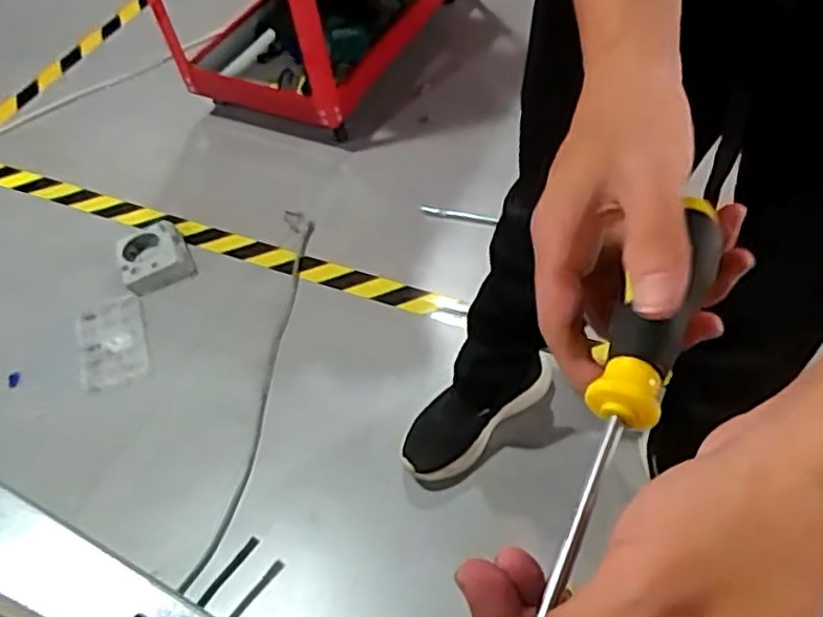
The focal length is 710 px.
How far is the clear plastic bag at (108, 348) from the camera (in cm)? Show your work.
Edge pixels: (113, 297), (113, 388)
True size ≈ 15.0 cm
Size in the image = 388 − 297 = 91 px
Depth = focal length × true size ÷ size in the image = 710 × 15.0 ÷ 91 = 117.0 cm
